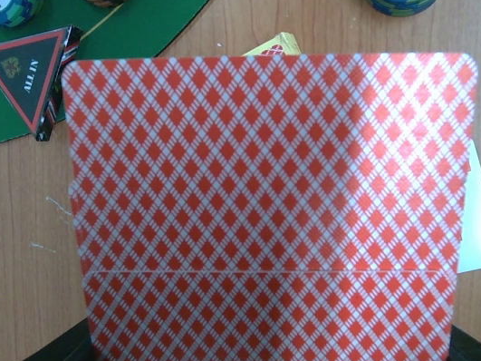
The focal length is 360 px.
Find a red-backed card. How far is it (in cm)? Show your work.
Position in the image: (269, 202)
Edges: (76, 230), (461, 226)
Size in pixels = sqrt((461 - 76)^2 + (230 - 226)^2) = 385 px
Real size ≈ 6.5 cm
Depth = focal length * real size / size in pixels = 360 * 6.5 / 385 = 6.1 cm
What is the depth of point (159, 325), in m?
0.065
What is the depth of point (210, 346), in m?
0.065
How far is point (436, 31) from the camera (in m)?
0.167
